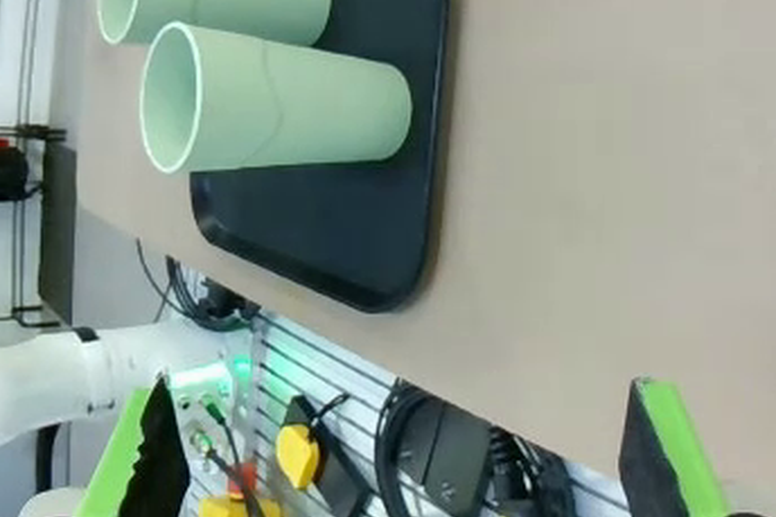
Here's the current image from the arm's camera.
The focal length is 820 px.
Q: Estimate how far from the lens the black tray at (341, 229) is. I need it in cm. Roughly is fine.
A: The black tray at (341, 229) sits about 60 centimeters away.
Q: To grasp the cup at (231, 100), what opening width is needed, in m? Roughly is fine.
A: Roughly 0.07 meters.
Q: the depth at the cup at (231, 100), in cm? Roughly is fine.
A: Estimated at 44 centimeters.
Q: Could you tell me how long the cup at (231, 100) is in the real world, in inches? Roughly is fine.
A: It's about 7 inches long.
